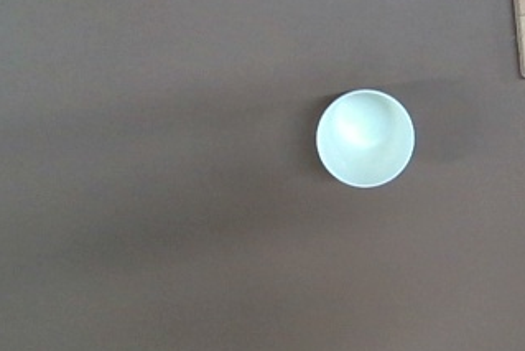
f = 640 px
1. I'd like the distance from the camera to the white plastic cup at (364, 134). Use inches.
about 22.4 inches
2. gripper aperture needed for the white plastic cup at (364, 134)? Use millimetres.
about 79 millimetres
